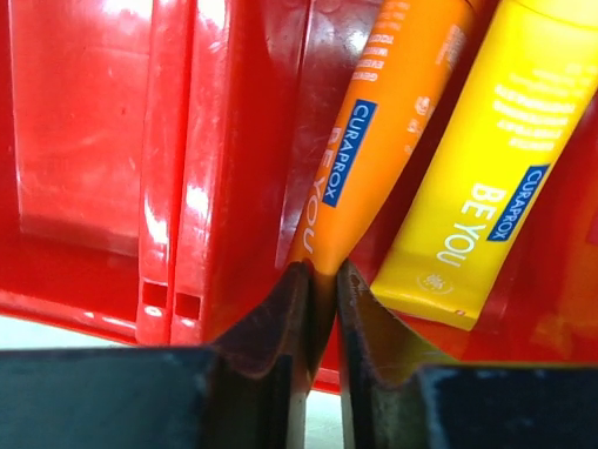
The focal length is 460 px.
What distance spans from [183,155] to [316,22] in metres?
0.078

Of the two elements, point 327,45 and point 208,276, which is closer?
point 208,276

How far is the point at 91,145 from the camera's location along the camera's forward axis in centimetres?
19.9

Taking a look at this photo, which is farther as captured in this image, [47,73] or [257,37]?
[47,73]

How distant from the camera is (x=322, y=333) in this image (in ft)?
0.413

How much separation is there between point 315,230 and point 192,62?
0.180 feet

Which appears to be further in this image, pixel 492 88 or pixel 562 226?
pixel 562 226

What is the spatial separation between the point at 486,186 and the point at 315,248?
0.168ft

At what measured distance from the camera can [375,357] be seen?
0.073 metres

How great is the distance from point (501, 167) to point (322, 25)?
7.9 cm

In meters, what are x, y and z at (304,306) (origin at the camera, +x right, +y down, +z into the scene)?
(0.001, 0.019, 0.109)

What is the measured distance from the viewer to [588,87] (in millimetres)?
105

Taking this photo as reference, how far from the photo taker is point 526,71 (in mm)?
106

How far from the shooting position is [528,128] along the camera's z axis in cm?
11.3

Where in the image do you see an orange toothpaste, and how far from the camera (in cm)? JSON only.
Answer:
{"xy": [395, 104], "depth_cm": 12.1}

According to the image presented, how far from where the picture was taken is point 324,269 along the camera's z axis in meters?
0.130

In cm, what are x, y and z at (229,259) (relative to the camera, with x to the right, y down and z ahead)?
(-1.9, 1.0, 13.0)

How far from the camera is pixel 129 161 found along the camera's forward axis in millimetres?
198
